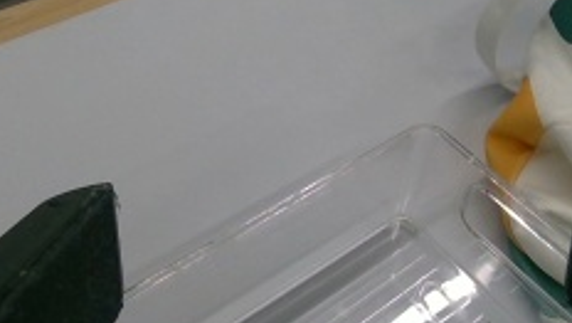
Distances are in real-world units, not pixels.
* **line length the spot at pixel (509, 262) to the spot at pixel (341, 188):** 0.103 m
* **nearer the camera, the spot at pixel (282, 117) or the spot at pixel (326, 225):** The spot at pixel (326, 225)
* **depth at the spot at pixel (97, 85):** 0.388 m
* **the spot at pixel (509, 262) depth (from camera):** 0.289 m
